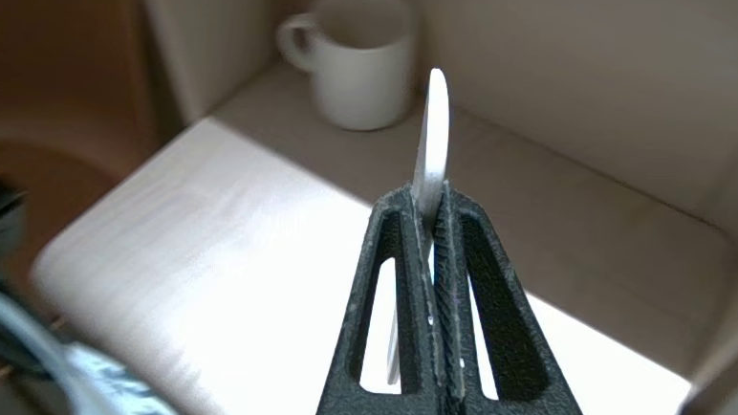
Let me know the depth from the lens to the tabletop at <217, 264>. Seen from the camera, the tabletop at <217, 264> lies at a depth of 49.4 centimetres.
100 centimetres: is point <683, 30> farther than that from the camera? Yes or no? no
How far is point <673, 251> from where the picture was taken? Relative to the camera, point <673, 251> sits at a depth of 49.0 centimetres.
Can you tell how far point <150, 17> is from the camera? The distance between the camera and point <150, 17> comes out to 49.5 centimetres.
